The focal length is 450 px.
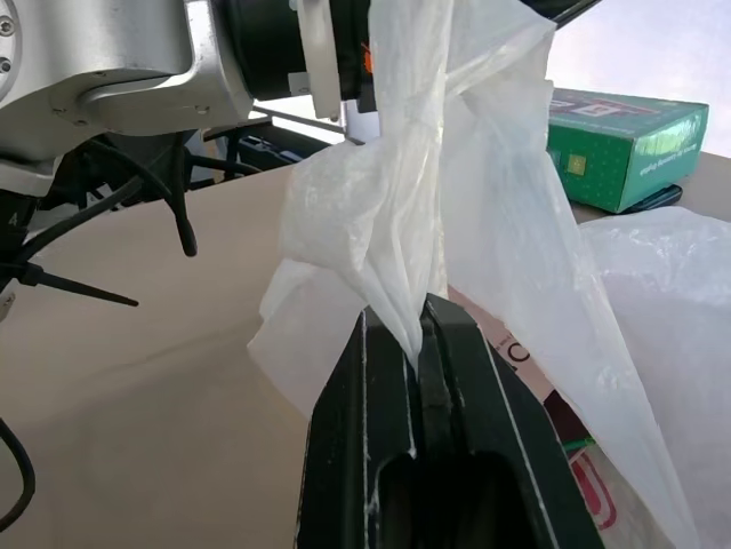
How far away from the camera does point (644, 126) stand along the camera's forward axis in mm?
400

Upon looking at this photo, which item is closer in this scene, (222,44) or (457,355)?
(457,355)

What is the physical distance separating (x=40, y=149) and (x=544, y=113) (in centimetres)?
18.3

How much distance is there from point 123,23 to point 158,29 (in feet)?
0.033

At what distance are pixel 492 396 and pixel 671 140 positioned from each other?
46.0 cm

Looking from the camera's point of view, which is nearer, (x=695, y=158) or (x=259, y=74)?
(x=259, y=74)

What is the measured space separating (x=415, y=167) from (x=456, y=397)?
46 millimetres

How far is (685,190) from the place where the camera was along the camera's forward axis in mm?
443

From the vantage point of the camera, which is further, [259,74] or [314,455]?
[259,74]

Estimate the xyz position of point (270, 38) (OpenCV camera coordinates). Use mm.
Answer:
(-32, -82, 152)

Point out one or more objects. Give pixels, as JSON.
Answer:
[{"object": "film", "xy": [388, 262]}]

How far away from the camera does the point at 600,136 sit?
0.405 m

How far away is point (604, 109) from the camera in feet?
1.502

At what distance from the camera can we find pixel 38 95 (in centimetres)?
14.6

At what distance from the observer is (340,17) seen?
5.79 inches

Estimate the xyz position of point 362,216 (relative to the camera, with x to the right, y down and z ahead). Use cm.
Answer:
(0.0, -1.2, 8.3)

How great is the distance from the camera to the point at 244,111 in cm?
16.7

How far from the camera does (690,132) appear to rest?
42.1 centimetres
